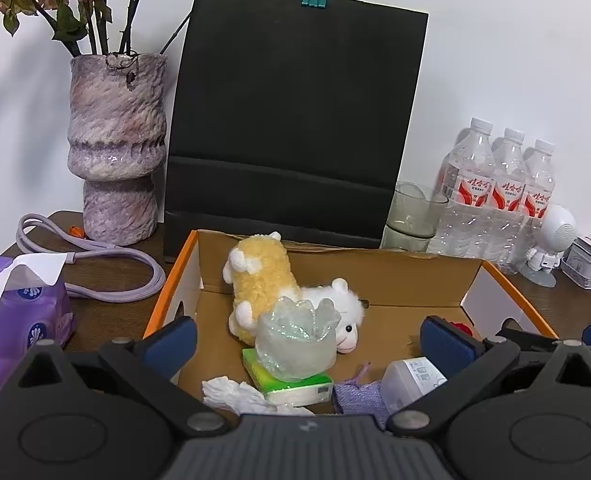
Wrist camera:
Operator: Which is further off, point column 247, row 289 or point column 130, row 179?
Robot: Looks like point column 130, row 179.
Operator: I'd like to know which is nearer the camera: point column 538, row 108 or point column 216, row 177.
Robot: Point column 216, row 177 sits closer.
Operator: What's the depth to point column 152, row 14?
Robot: Estimated at 38.8cm.
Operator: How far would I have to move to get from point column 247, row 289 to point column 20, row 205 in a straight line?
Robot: Around 53.3cm, point to point.
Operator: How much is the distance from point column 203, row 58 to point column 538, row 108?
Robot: Approximately 50.3cm.
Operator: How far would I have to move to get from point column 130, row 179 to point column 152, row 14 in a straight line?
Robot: Estimated: 23.9cm.
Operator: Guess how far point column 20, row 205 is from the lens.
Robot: That's 50.6cm.
